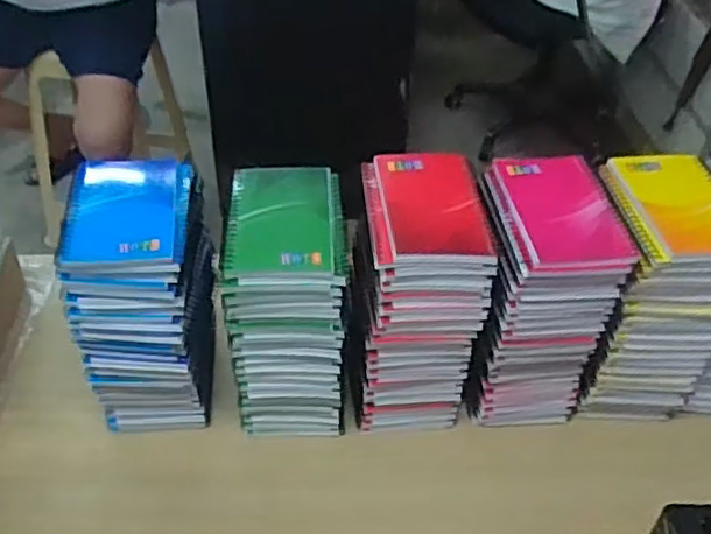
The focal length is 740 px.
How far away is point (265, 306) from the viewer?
0.581 metres

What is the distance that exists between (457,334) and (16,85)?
201.1cm

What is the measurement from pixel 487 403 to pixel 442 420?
51 millimetres

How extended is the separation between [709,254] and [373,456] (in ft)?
1.157

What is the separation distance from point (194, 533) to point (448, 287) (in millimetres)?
301

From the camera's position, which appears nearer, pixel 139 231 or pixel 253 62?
pixel 139 231

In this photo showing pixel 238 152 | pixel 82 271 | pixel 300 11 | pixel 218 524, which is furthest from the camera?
pixel 238 152

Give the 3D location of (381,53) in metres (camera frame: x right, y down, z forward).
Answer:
(0.080, -0.653, 2.273)

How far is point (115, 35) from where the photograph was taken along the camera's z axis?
2009 millimetres

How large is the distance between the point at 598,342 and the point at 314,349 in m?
0.250

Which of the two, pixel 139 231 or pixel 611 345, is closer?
pixel 139 231

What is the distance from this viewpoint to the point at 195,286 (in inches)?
26.00

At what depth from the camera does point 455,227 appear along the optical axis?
599 millimetres

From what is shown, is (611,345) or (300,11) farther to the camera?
(300,11)

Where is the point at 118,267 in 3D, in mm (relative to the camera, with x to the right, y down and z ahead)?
(-181, 0, 568)

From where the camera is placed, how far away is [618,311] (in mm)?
627

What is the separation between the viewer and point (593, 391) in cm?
71.7

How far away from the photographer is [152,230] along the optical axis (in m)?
0.588

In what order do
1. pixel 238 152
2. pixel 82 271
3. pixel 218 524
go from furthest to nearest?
pixel 238 152 > pixel 218 524 > pixel 82 271

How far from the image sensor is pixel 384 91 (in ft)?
7.695

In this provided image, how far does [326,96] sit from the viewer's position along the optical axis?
7.607ft

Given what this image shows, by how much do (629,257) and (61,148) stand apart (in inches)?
87.23

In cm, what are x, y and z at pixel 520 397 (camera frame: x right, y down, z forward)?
(15.8, 12.4, 71.3)
